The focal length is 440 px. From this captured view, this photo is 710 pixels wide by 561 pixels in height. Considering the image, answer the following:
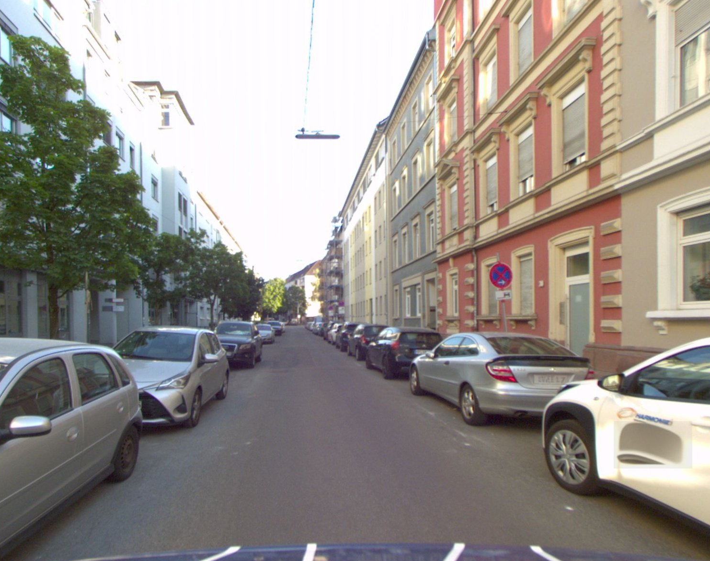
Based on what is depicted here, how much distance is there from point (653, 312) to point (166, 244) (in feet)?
50.4

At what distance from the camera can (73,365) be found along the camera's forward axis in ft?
11.7

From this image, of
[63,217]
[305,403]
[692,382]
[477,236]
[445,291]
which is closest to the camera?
[692,382]

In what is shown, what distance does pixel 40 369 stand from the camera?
3.14 meters

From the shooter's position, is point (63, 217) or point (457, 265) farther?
point (457, 265)

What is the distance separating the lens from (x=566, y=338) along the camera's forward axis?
11.9 m

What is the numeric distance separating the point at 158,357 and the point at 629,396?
284 inches

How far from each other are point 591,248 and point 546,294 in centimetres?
205

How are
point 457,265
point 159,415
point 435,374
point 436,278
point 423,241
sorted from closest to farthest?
1. point 159,415
2. point 435,374
3. point 457,265
4. point 436,278
5. point 423,241

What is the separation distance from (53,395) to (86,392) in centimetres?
45

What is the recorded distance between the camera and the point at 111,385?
396cm

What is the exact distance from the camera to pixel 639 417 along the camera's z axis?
3.31 metres

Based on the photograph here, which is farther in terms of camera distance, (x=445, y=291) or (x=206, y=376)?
(x=445, y=291)

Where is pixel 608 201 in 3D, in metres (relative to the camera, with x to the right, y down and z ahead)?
(5.36, -1.63, 10.18)

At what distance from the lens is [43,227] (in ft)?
26.7

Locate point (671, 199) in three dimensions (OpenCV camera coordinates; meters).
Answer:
(5.64, -1.40, 8.68)

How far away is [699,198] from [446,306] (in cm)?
1210

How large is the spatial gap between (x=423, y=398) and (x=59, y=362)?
22.2 feet

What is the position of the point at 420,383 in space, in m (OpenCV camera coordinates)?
(1.29, 2.11, 8.81)

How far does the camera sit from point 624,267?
972cm

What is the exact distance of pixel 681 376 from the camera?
317 centimetres

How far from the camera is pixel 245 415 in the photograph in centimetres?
766

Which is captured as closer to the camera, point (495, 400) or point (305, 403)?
point (495, 400)
